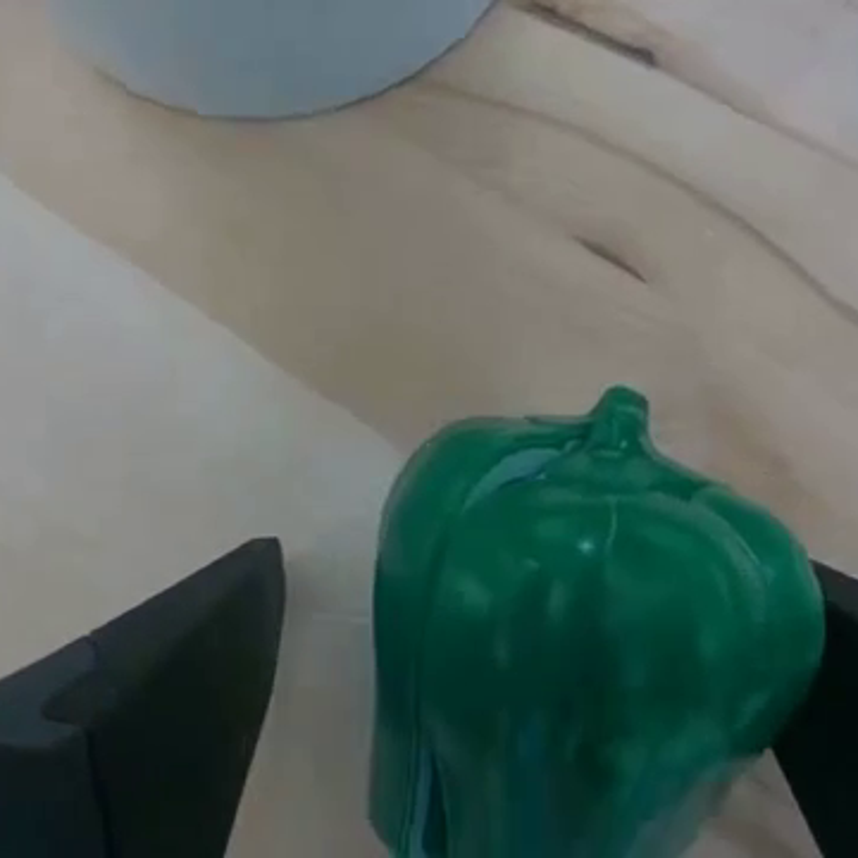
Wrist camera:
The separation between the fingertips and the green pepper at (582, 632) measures 4 cm.
